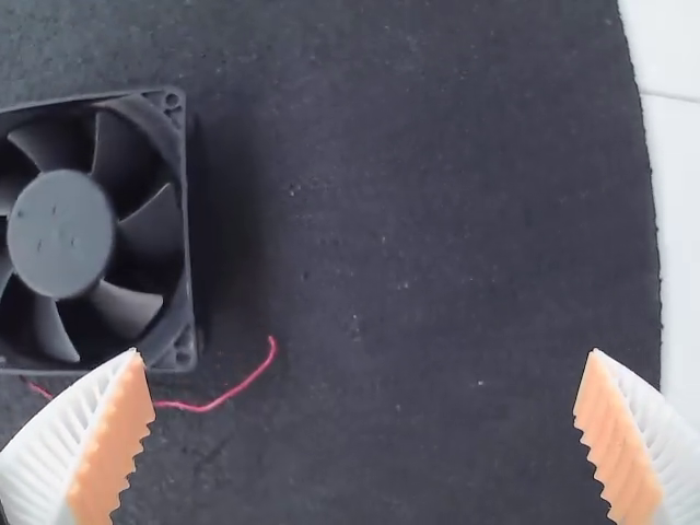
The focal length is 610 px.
From this vantage point, how far off is the point at 404,400?
Answer: about 22.7 cm
Which object has the greater depth, the point at 440,53 or the point at 197,339?
Answer: the point at 440,53
Tell me how far it is between the point at 655,357 and the point at 560,306.
Answer: about 6.2 cm
So how far away from us is the point at 47,115 in this picture?
Answer: about 17.5 cm
